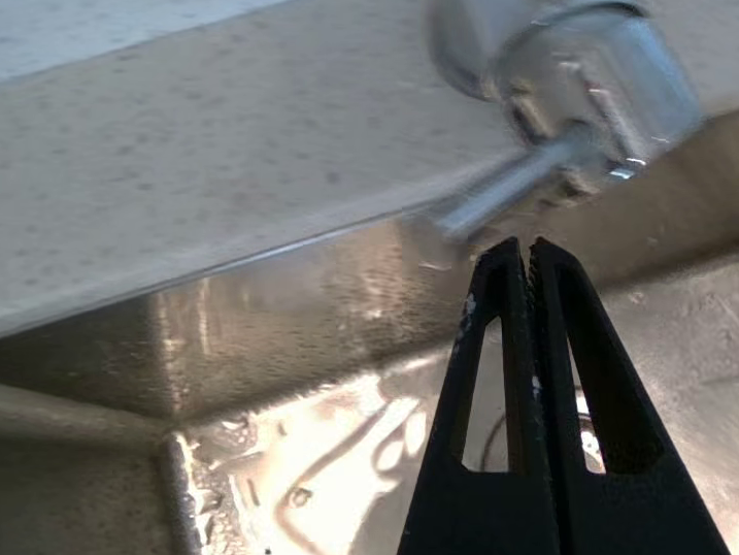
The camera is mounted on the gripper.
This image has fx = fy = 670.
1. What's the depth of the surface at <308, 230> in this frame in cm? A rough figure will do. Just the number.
26
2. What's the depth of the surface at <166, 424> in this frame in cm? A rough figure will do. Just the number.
46
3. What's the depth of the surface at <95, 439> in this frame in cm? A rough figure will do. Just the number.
40
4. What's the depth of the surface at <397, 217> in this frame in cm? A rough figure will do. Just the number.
26
